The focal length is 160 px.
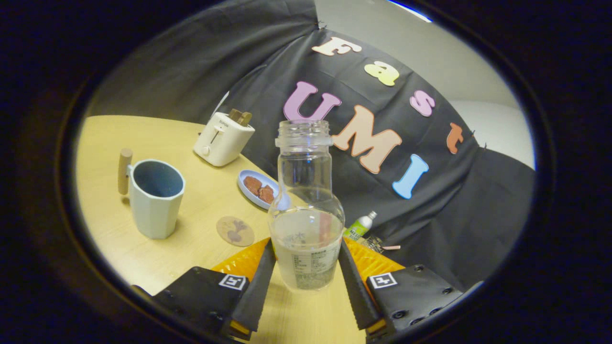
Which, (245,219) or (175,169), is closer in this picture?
(175,169)

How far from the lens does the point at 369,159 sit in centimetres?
81.5

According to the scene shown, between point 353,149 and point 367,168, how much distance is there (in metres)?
0.14

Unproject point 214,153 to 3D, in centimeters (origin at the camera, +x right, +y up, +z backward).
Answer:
(-29.2, 8.6, -41.1)

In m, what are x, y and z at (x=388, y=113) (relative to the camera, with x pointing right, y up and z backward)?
(0.483, 0.451, -0.798)

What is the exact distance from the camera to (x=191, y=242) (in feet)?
0.66

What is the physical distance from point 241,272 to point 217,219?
0.893 ft

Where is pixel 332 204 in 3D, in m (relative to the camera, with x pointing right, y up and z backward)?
(0.016, -0.022, -0.111)

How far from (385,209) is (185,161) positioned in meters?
0.95

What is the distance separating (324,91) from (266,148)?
1.761 ft

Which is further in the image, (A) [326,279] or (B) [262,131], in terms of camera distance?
(B) [262,131]

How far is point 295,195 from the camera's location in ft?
0.35

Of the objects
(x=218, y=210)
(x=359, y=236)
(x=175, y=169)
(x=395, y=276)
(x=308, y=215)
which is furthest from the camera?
(x=359, y=236)

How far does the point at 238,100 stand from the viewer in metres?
0.86

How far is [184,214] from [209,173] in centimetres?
20.5

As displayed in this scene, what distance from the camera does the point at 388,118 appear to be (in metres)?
0.80

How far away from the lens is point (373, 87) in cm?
79.4

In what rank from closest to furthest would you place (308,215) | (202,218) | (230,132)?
1. (308,215)
2. (202,218)
3. (230,132)

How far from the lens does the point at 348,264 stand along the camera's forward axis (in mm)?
98

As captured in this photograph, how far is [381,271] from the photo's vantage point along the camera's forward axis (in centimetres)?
7.9

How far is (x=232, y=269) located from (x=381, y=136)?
0.92 meters

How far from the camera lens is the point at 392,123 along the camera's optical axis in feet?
2.62
